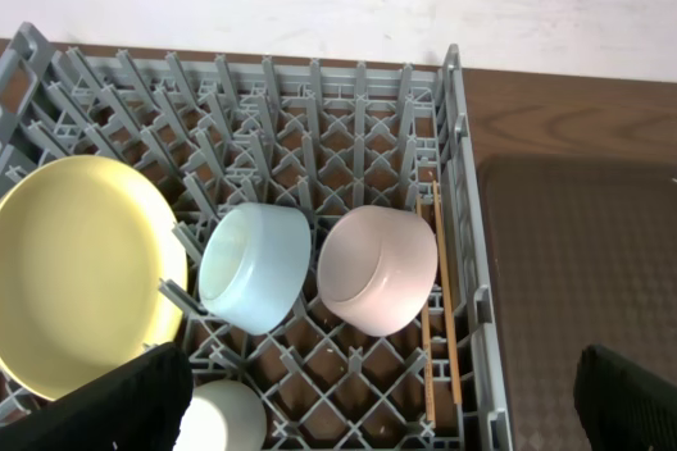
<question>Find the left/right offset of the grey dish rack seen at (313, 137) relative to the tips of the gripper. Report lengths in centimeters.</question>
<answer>left: 7.9 centimeters</answer>
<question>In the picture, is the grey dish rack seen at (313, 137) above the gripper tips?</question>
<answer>yes</answer>
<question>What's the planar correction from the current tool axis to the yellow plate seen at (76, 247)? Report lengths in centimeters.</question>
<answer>left: 23.1 centimeters / down: 8.6 centimeters</answer>
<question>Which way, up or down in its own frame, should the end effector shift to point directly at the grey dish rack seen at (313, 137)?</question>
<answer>down</answer>
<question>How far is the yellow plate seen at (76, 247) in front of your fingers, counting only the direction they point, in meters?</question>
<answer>about 0.203 meters</answer>
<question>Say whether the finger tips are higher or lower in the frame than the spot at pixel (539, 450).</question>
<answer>higher</answer>
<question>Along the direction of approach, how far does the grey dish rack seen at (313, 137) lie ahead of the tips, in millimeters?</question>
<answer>about 430 millimeters</answer>
